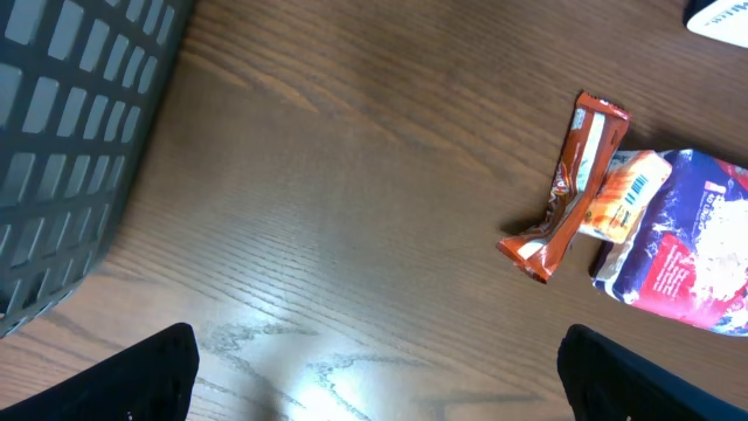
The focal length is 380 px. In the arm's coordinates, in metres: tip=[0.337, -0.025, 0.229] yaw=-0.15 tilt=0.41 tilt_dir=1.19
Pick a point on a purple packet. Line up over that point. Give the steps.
Purple packet: pixel (673, 273)
Spot straight below the gripper: (347, 232)
Offset right in the picture ≈ 0.257 m
Offset up in the picture ≈ -0.025 m
Picture right, in the arm's axes = (cos(yaw), sin(yaw)) = (cos(-0.15), sin(-0.15)) = (0.989, -0.149)
Picture up, in the arm's axes = (-sin(yaw), cos(yaw)) = (0.149, 0.989)
Move = offset right × picture right + offset up × picture up = 0.257 × (0.989, -0.149) + (-0.025) × (0.149, 0.989) = (0.250, -0.063) m
Target = tip + move = (0.337, -0.025) + (0.250, -0.063) = (0.587, -0.088) m
Length of the move = √(0.250² + (-0.063)²) = 0.258 m
Already lined up (within 0.02 m)? 0.258 ≥ 0.02, so no
